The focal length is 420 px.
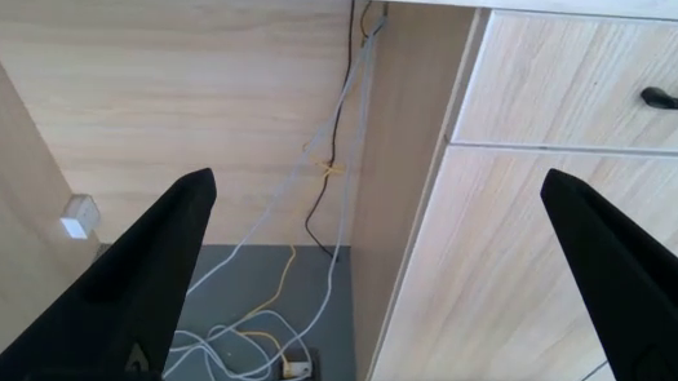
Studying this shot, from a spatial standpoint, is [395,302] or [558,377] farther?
[558,377]

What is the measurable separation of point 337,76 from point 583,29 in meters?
0.613

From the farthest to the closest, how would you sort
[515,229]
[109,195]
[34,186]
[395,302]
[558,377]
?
[109,195] → [34,186] → [558,377] → [395,302] → [515,229]

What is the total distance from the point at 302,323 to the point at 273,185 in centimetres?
36.0

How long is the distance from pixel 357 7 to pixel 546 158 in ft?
1.652

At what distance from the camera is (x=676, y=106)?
0.351m

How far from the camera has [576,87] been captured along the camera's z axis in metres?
0.349

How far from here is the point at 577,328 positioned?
654 millimetres

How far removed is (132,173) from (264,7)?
545 millimetres

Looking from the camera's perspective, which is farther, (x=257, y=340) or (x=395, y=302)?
(x=257, y=340)

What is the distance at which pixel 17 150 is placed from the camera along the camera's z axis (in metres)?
0.918

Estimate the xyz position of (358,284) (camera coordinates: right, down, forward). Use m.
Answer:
(0.047, 0.226, 1.028)

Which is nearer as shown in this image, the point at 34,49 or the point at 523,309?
the point at 523,309

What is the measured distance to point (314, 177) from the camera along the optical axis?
1.081 metres

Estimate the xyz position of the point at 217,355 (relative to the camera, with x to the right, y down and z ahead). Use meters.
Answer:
(-0.292, 0.401, 1.052)

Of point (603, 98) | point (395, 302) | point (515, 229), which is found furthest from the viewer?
point (395, 302)

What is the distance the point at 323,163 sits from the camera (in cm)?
104.6

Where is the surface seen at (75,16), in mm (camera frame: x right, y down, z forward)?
(-475, -315, 808)

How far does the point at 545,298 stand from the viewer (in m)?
0.590

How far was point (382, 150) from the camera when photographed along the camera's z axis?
0.711 m

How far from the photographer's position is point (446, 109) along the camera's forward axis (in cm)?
38.9

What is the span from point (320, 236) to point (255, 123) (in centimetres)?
41.5

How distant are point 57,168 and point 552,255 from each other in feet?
3.494
